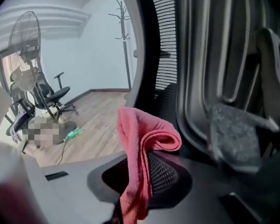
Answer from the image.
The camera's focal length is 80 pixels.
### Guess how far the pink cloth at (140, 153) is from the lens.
8.2 centimeters

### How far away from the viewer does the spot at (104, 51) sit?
130.5 centimeters

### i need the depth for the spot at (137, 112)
9.6 centimeters

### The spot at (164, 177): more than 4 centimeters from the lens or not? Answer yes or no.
yes

